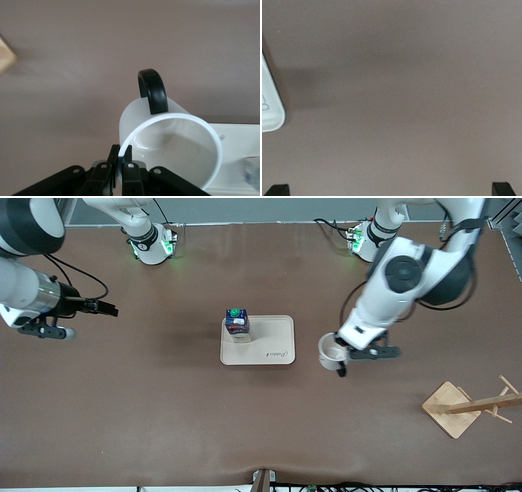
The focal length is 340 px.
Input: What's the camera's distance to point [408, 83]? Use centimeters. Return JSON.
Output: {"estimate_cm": 54.3}
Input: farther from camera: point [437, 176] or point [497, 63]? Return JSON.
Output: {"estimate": "point [437, 176]"}
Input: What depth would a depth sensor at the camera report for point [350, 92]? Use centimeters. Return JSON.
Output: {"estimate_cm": 56.4}
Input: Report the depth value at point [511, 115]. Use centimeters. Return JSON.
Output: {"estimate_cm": 54.7}
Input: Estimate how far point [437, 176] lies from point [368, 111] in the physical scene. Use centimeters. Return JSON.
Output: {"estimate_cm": 17.6}
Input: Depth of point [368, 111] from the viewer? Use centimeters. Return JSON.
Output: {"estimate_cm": 57.7}
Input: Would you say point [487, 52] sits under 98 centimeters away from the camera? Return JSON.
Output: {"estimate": true}
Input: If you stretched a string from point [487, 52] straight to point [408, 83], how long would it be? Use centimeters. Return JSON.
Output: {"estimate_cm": 13.1}
